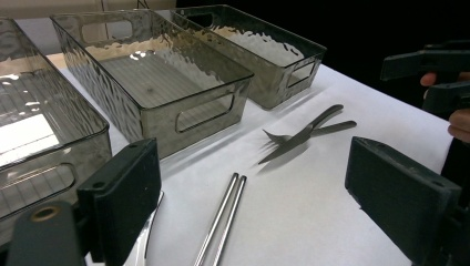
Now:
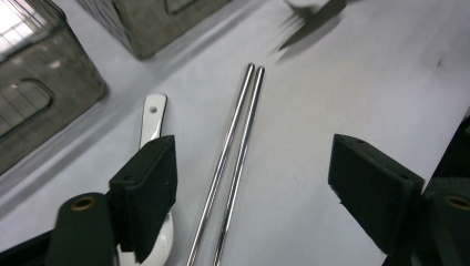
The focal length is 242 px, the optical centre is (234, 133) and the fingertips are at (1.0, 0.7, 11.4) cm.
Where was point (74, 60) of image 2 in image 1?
[102, 155]
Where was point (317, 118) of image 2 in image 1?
[291, 221]
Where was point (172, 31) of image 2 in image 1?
[176, 145]
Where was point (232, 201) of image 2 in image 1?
out of view
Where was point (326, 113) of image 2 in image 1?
[299, 217]
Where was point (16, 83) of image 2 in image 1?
[56, 166]
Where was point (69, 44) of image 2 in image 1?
[103, 145]
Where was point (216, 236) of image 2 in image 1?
out of view
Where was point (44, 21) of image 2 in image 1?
[91, 129]
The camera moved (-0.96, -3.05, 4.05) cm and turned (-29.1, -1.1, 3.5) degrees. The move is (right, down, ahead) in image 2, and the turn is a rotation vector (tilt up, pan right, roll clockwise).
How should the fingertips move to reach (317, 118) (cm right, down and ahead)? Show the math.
In image 1: (291, 221)
Lens distortion: small
Without the rotation = (291, 221) rotated by (29.1, 1.1, -3.5) degrees = (295, 91)
Parallax in y = 91 - 118 = -27 px
Pixels from centre = 91 - 133 = -42 px
Depth = (focal length * move down - pixels from centre * move ahead) / parallax = (242 * (-3.05) - (-42) * 4.05) / (-27) = (-738.1 - (-170.1)) / (-27) = -568 / (-27) = 21.0 cm
Right of the camera = (x - centre x) * depth / focal length = (317 - 234) * 21.0 / 242 = 7.2 cm
Down from the camera = (y - centre y) * depth / focal length = (118 - 133) * 21.0 / 242 = -1.3 cm
From the fingertips = (right, down, depth) - fingertips = (7.2, -1.3, 21.0) - (1.0, 0.7, 11.4) = (6.2, -2.0, 9.6) cm
Is that point where the fingertips would close? no
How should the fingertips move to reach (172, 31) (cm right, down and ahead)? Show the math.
In image 1: (176, 145)
Lens distortion: small, but there's too little parallax to triangulate reliably
Estimated depth: about 20.8 cm
Right of the camera = (x - centre x) * depth / focal length = (172 - 234) * 20.8 / 242 = -5.3 cm
Down from the camera = (y - centre y) * depth / focal length = (31 - 133) * 20.8 / 242 = -8.8 cm
From the fingertips = (right, down, depth) - fingertips = (-5.3, -8.8, 20.8) - (1.0, 0.7, 11.4) = (-6.3, -9.5, 9.4) cm
Is that point where the fingertips would close? no
